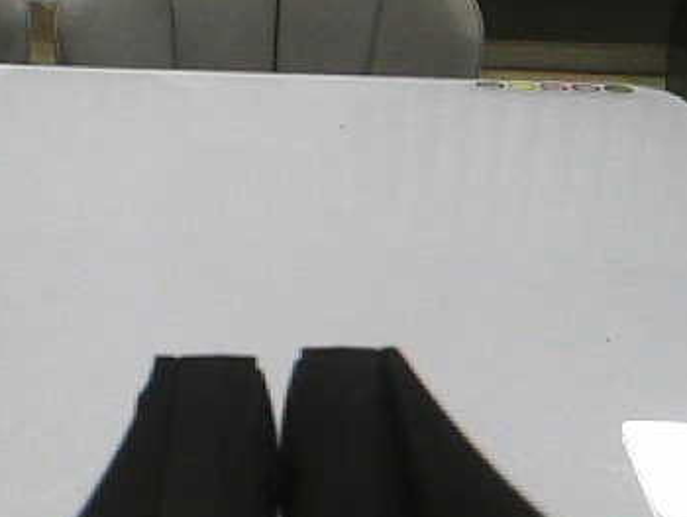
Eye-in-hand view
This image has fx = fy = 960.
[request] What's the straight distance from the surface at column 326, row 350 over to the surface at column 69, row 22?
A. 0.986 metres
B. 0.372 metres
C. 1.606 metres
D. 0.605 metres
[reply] A
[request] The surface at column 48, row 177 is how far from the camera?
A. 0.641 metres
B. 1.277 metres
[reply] A
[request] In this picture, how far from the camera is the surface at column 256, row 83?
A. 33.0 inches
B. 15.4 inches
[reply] A
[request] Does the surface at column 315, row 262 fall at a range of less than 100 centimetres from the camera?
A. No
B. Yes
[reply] B
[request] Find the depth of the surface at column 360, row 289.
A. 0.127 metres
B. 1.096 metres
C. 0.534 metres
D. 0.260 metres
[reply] C
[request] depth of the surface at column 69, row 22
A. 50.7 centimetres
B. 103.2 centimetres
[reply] B
